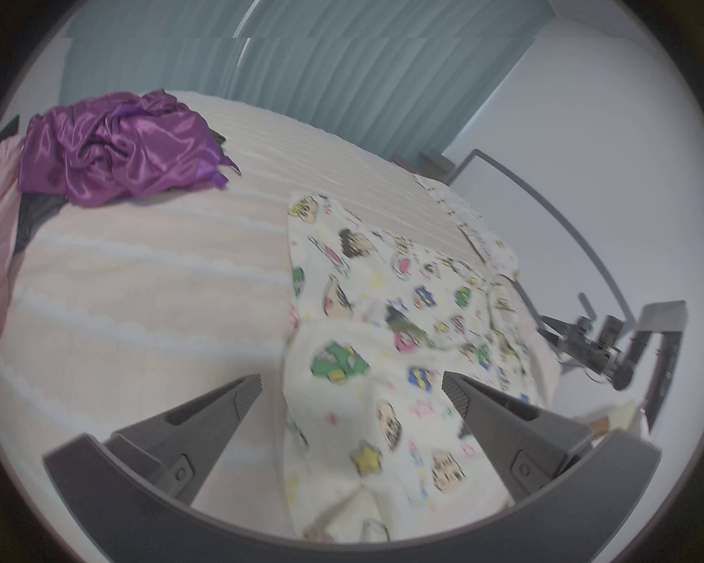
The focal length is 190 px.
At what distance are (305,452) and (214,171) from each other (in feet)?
1.08

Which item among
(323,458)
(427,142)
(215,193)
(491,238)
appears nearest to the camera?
(323,458)

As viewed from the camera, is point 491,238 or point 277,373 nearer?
point 277,373

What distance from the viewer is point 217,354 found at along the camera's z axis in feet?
0.39

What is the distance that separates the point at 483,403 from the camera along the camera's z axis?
0.178ft

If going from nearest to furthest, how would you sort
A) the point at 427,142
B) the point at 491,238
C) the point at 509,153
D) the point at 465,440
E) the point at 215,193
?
the point at 465,440
the point at 215,193
the point at 491,238
the point at 509,153
the point at 427,142

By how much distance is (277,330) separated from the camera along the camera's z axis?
0.15 metres

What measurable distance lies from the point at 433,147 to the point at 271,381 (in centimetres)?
196.5

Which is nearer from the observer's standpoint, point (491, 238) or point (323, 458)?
point (323, 458)

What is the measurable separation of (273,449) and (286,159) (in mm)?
506

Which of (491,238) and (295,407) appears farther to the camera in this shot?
(491,238)

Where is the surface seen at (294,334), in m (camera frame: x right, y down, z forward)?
(-0.049, 0.046, 0.158)

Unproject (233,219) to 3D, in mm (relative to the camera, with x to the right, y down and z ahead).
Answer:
(-144, -76, 205)

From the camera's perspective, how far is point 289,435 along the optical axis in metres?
0.11

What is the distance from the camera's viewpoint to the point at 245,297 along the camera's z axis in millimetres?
158

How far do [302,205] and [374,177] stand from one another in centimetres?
47.9

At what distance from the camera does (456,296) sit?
0.34 m

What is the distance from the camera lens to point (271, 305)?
6.58 inches

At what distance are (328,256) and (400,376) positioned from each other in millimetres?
159

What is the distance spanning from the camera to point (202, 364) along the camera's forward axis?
110 mm

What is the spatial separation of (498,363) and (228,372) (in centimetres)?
42.5

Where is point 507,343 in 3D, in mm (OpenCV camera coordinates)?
(349, 139, 346)

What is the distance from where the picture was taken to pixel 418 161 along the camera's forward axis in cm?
150.4
